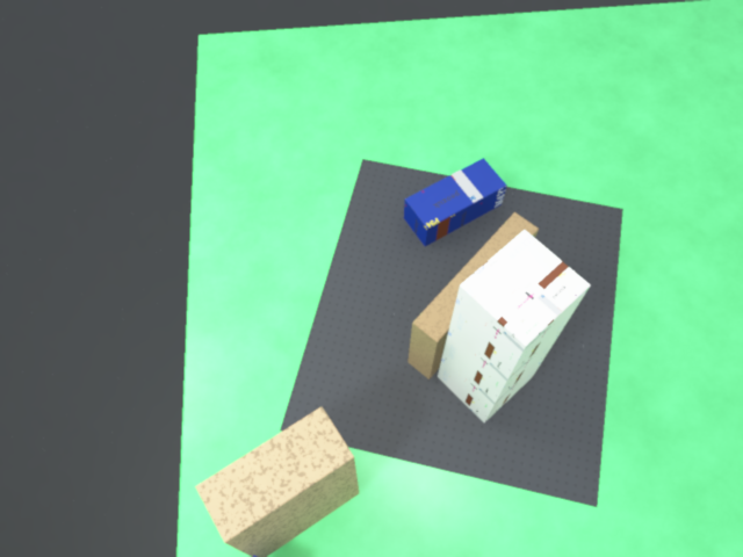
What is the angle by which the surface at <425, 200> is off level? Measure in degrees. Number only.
0

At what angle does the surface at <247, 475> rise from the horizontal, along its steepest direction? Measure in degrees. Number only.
0

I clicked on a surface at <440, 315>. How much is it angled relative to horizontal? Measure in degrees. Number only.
0

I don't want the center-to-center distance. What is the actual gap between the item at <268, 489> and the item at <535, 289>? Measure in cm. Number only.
14.5

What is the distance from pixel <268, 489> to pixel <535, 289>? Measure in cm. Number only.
27.2

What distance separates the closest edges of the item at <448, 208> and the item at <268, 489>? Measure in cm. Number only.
27.9

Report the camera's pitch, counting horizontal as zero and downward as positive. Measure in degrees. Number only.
63

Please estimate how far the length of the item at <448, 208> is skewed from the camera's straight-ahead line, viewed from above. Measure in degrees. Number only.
59

